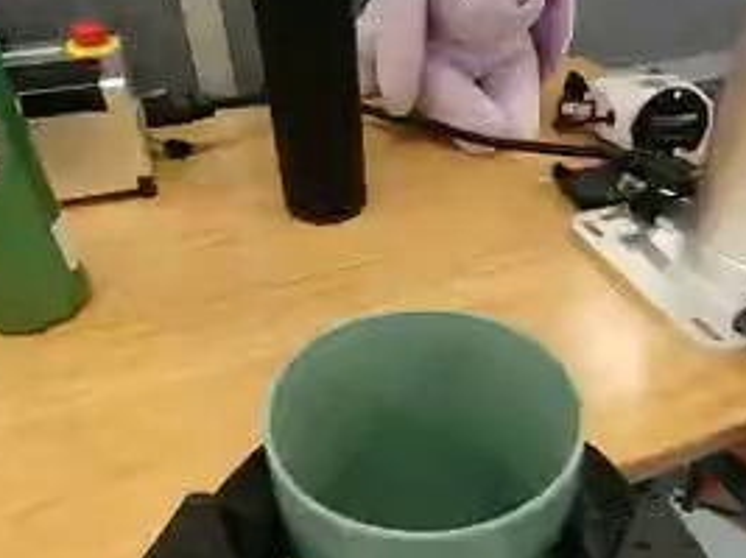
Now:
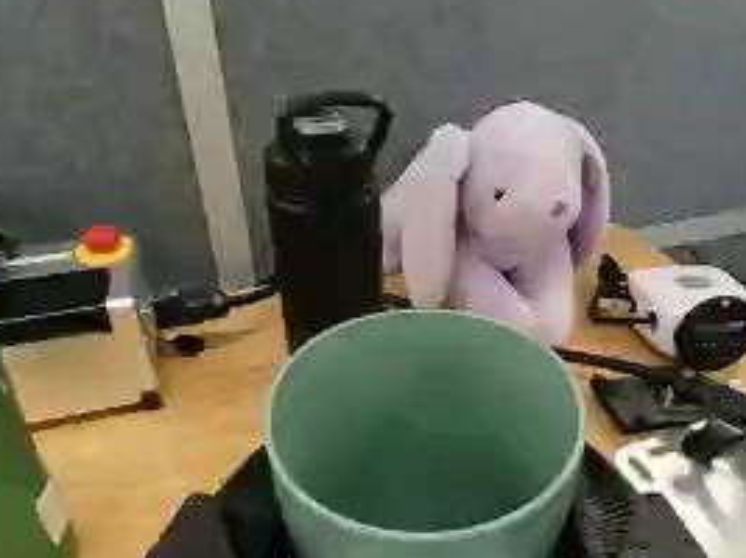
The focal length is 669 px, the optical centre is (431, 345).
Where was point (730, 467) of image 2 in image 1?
[673, 223]
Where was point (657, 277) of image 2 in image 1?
[617, 82]
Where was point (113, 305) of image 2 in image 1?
[106, 85]
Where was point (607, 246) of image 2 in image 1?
[574, 65]
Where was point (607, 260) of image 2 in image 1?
[574, 76]
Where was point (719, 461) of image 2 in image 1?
[663, 219]
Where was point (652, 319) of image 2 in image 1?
[610, 116]
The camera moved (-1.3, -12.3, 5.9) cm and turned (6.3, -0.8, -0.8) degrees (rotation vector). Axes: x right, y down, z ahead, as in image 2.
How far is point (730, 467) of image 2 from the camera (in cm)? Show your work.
Same point in image 1: (673, 223)
Lens distortion: small
With the camera's turn undone = (673, 223) rotated by (-6.3, 0.8, 0.8) degrees = (681, 301)
Disparity in y = 301 - 467 = -166 px
Pixels from centre = 301 - 345 = -44 px
Depth = (focal length * move down - pixels from centre * move ahead) / disparity = (669 * (-12.3) - (-44) * 5.9) / (-166) = (-8228.7 - (-259.6)) / (-166) = -7969.1 / (-166) = 48.0 cm
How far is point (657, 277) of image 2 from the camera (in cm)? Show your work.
Same point in image 1: (617, 82)
Lens distortion: small
With the camera's turn undone = (617, 82) rotated by (-6.3, 0.8, 0.8) degrees = (623, 165)
Disparity in y = 165 - 277 = -112 px
Pixels from centre = 165 - 345 = -180 px
Depth = (focal length * move down - pixels from centre * move ahead) / disparity = (669 * (-12.3) - (-180) * 5.9) / (-112) = (-8228.7 - (-1062)) / (-112) = -7166.7 / (-112) = 64.0 cm
